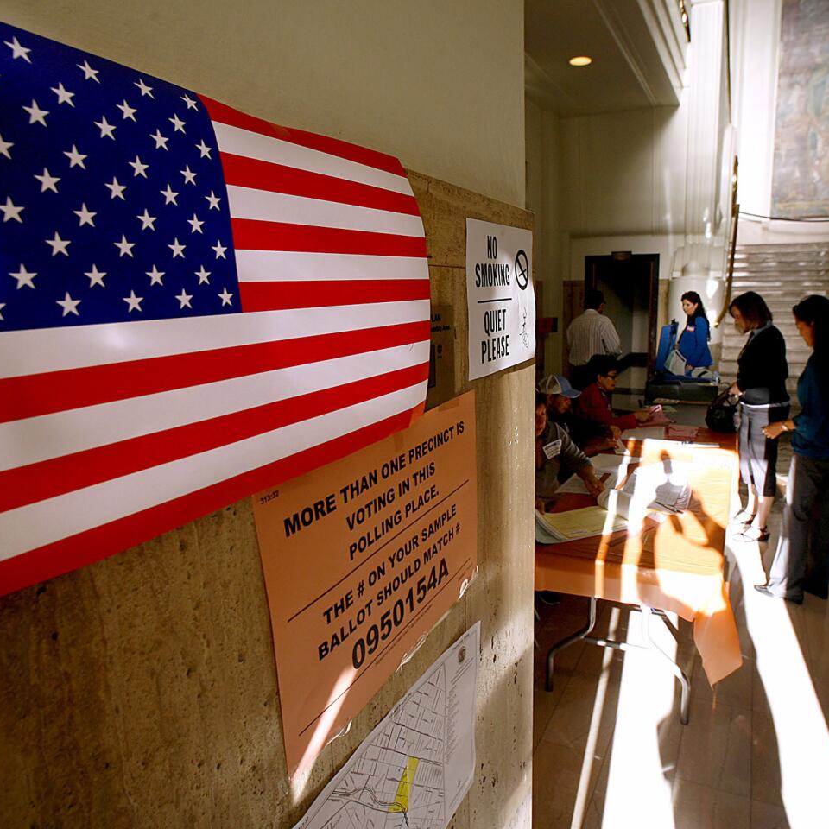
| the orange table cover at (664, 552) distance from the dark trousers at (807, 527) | 159.8cm |
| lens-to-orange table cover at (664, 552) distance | 255.7cm |
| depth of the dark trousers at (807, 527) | 372.5cm |
